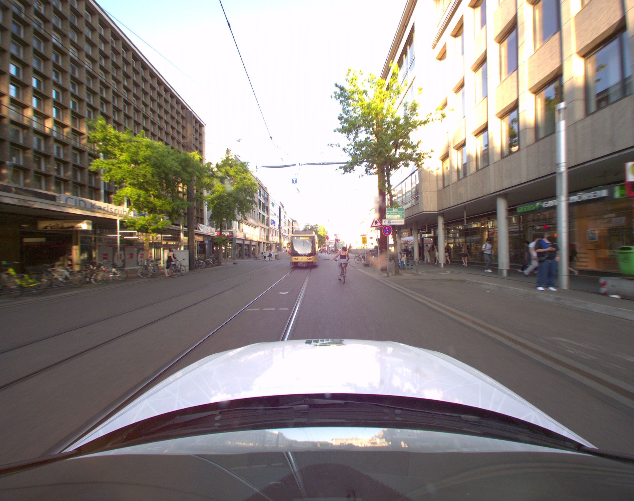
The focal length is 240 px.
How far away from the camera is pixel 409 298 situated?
747 centimetres

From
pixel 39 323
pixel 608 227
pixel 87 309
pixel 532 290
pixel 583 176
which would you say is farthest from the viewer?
pixel 608 227

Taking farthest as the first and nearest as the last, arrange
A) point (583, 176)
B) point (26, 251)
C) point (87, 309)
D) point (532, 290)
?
point (26, 251) > point (583, 176) > point (532, 290) > point (87, 309)

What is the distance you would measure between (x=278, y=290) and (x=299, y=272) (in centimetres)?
757

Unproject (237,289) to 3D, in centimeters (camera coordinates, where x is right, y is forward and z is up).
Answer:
(-350, 989, -167)

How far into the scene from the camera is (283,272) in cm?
1746

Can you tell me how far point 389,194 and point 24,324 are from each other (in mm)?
14560

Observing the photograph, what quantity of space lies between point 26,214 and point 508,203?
25.4 metres

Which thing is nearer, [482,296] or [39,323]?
[39,323]

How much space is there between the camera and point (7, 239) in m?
14.4

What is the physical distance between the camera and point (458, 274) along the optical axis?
12.5 m

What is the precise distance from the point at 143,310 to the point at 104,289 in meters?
5.32

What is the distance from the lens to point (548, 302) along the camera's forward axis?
6.42m

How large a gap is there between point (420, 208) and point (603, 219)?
857 centimetres

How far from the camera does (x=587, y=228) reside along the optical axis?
435 inches

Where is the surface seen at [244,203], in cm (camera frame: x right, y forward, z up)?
(-768, 2383, 447)

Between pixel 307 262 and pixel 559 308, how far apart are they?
16.2 m

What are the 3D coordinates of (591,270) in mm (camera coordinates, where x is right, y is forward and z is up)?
(11705, 10275, -903)

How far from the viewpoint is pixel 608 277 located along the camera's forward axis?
651 cm

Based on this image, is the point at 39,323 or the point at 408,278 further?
the point at 408,278

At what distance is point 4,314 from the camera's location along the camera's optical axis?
19.7 ft

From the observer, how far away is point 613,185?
22.8 ft
